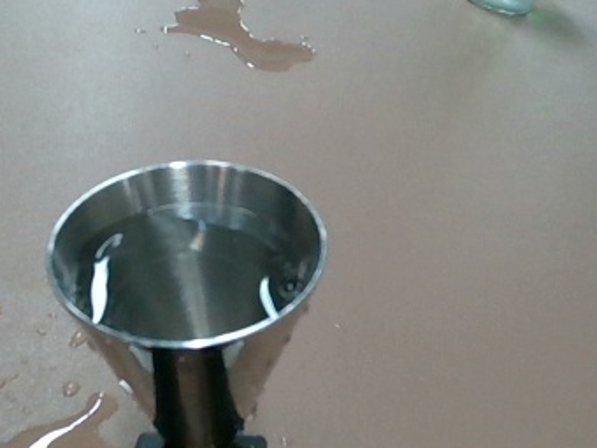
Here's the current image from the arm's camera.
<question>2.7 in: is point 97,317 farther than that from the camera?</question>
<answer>yes</answer>
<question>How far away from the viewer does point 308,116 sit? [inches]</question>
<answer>16.6 in</answer>
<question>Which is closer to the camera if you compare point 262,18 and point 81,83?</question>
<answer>point 81,83</answer>
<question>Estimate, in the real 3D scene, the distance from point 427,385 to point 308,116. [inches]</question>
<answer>8.0 in</answer>
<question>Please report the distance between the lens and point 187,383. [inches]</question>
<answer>4.4 in</answer>
